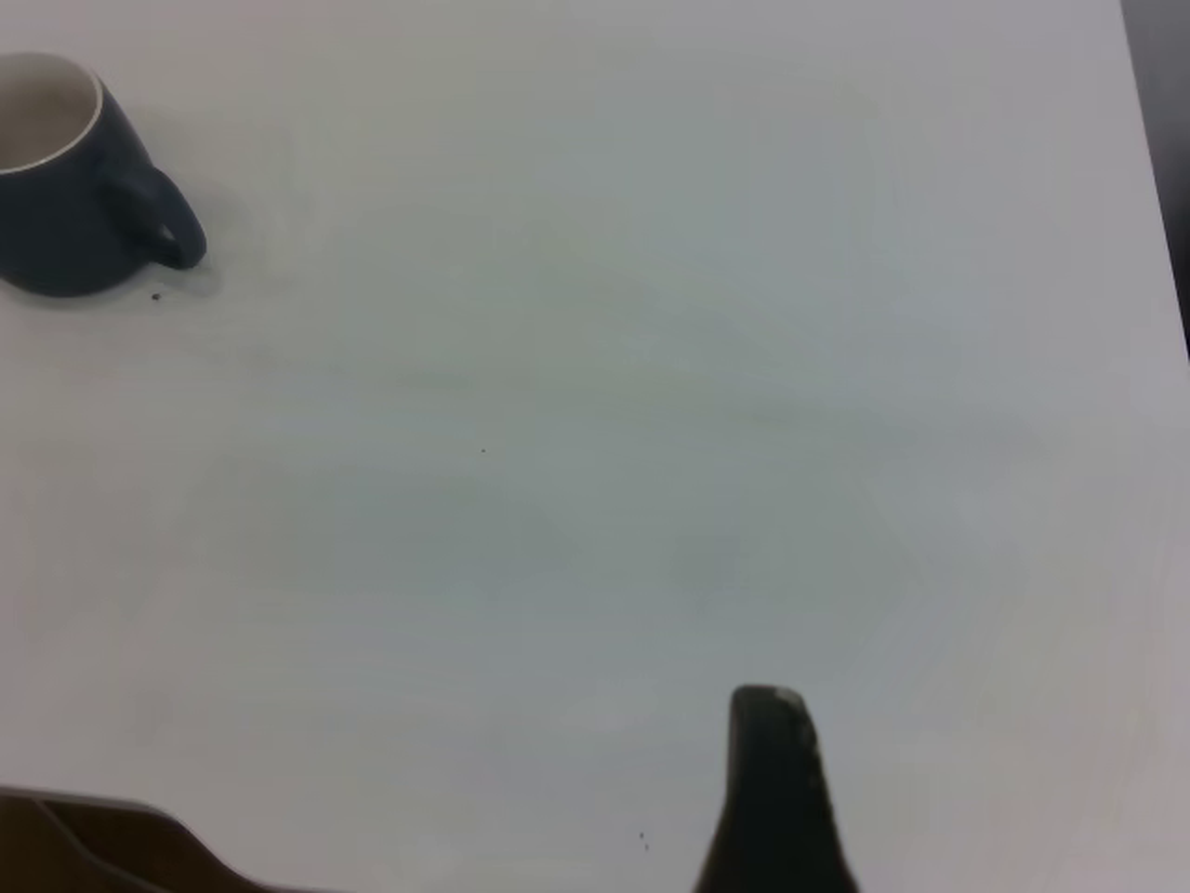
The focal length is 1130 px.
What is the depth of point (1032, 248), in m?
0.588
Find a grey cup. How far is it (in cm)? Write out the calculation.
Pixel: (66, 186)
Endpoints: (103, 82), (103, 291)
Apparent span = 291 - 82 = 209 px
Real span: about 10.0 cm
Distance = focal length * real span / apparent span = 1130 * 10.0 / 209 = 54.1 cm
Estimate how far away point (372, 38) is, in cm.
65.7
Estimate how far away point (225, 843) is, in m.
0.445
